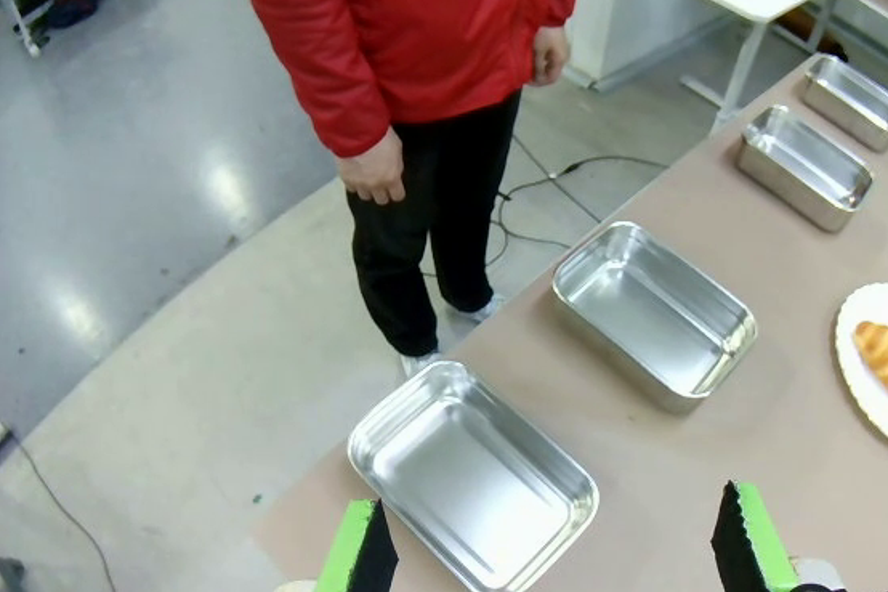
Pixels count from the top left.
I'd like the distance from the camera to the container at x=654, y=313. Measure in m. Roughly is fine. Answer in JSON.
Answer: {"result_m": 0.59}
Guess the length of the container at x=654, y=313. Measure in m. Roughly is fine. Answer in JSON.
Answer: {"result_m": 0.19}
